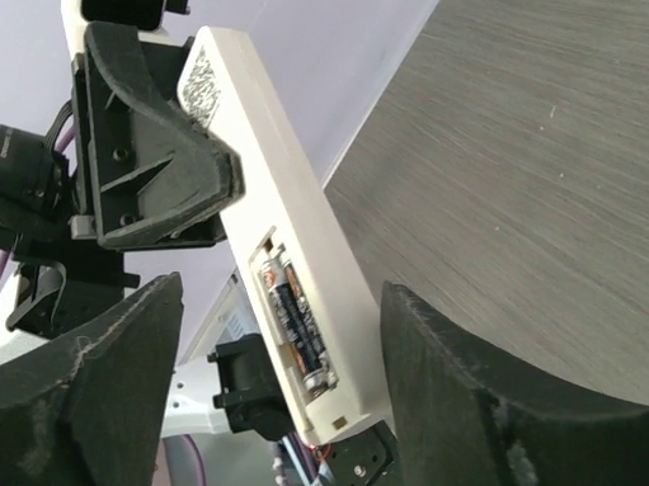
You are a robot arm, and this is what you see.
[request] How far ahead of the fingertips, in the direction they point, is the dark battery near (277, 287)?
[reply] 1.1 centimeters
